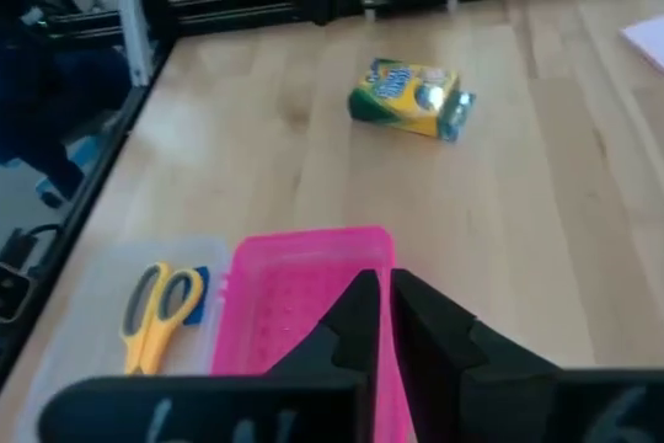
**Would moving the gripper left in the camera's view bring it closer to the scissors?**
yes

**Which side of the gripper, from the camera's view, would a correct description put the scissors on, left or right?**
left

